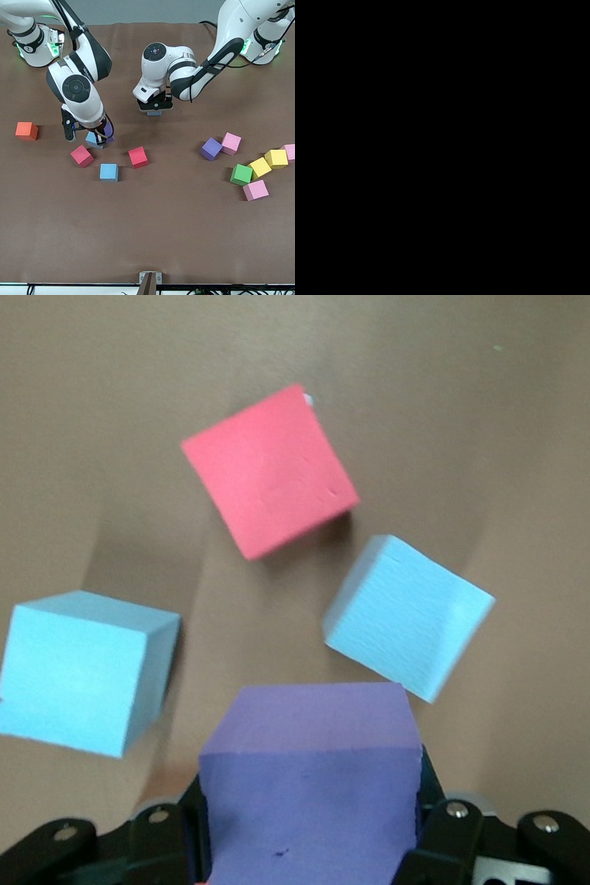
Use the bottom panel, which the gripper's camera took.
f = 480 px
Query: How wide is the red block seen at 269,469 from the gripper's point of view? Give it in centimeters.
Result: 5.8 cm
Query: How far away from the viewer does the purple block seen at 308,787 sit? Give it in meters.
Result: 0.124 m
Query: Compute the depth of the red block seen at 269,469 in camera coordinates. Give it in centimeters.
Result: 21.5 cm
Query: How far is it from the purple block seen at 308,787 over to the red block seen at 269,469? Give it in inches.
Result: 5.6 in
